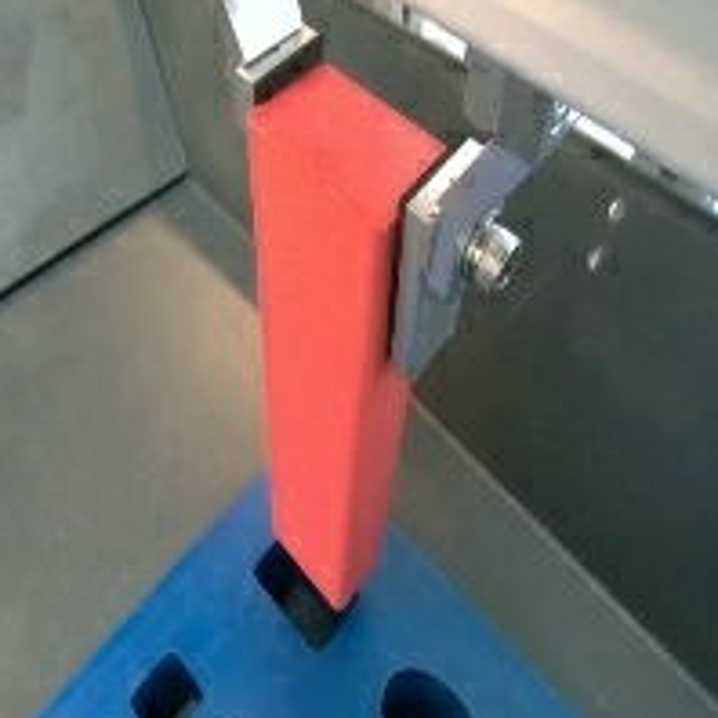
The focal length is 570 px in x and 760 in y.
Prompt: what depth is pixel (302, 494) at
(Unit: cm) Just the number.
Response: 18.9

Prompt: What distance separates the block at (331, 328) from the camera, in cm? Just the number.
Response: 13.7

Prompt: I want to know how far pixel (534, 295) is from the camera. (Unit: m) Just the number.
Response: 0.305

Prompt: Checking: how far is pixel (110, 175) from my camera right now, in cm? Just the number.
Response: 45.1

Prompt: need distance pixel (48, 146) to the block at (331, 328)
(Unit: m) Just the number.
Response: 0.392

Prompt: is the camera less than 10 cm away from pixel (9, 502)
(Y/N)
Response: N

